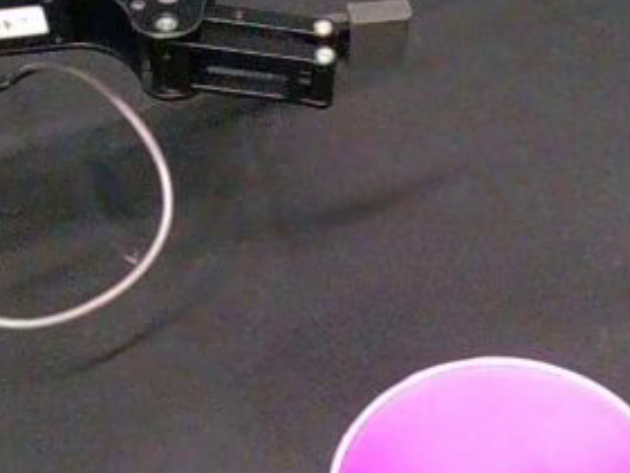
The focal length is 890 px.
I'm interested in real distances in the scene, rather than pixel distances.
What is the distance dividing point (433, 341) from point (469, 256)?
0.154 feet

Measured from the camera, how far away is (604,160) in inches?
14.59

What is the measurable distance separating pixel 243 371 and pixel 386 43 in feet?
0.376

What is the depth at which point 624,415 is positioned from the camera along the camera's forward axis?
0.165m

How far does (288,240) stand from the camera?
348 millimetres

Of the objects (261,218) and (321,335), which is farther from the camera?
(261,218)

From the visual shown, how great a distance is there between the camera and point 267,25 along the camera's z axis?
253mm

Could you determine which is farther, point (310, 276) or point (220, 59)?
point (310, 276)

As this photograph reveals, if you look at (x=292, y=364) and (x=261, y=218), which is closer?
(x=292, y=364)

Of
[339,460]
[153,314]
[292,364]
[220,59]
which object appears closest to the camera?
[339,460]

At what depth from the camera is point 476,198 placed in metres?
0.358

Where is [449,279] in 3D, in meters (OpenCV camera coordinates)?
(0.049, 0.016, 0.322)

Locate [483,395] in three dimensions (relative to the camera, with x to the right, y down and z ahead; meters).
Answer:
(0.035, 0.033, 0.181)

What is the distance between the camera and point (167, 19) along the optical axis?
9.74 inches

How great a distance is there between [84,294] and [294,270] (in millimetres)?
78

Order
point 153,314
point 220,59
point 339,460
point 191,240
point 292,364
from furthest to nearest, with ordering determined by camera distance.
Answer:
point 191,240
point 153,314
point 292,364
point 220,59
point 339,460

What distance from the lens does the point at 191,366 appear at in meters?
0.301

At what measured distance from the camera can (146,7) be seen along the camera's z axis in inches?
9.80

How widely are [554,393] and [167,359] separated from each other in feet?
0.533

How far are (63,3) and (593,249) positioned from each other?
19.8 centimetres

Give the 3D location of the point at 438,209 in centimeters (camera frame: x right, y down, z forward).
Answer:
(4.9, -1.0, 35.5)

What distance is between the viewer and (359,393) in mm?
284

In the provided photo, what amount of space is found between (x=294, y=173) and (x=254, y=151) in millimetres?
25
